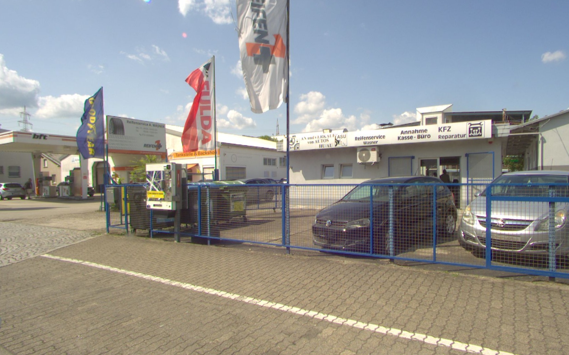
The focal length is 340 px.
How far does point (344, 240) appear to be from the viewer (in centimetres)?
613

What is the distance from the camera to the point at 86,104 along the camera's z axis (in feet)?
54.5

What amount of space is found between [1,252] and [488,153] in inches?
580

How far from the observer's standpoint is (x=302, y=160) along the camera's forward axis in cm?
1698

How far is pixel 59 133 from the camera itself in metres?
27.2

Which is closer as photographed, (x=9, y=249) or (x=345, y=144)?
(x=9, y=249)

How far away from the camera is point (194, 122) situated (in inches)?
511

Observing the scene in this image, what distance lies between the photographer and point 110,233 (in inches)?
372

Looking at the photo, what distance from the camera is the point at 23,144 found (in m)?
27.1

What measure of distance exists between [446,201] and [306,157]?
1231 centimetres

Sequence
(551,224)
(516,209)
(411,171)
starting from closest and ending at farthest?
1. (551,224)
2. (516,209)
3. (411,171)

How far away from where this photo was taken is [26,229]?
1059 cm

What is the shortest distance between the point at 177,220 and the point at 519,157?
64.1m

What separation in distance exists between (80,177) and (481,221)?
3186 centimetres

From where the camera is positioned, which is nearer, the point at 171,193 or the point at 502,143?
the point at 171,193

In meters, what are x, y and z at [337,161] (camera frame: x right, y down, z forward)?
(2.52, -0.72, 15.94)

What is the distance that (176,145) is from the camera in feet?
110

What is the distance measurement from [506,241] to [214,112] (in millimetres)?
10777

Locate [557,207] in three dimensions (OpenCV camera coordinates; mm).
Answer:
(3398, 354, 4047)

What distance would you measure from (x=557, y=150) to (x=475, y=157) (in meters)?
20.1

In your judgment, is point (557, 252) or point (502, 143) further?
point (502, 143)

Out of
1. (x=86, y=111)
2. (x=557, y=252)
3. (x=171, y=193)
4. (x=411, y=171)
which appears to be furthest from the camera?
(x=86, y=111)

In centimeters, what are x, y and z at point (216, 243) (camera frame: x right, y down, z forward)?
(-159, 150, 805)
